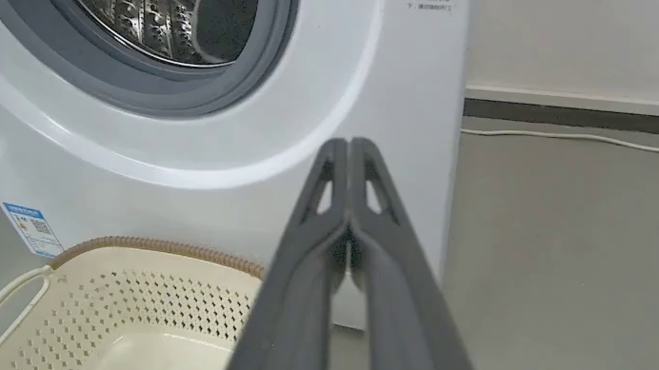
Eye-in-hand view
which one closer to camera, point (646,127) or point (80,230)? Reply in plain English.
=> Comparing how far point (646,127) and point (80,230) are from the camera, the nearer is point (80,230).
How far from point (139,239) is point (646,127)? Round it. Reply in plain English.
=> The direct distance between point (646,127) and point (139,239) works out to 35 inches.
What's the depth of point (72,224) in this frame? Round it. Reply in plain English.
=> The depth of point (72,224) is 26 inches.
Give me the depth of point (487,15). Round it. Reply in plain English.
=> The scene depth at point (487,15) is 33 inches.
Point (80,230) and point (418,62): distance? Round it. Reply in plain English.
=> The 3D distance between point (80,230) and point (418,62) comes to 21 inches.
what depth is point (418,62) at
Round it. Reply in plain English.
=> From the viewpoint of this photo, point (418,62) is 15 inches away.
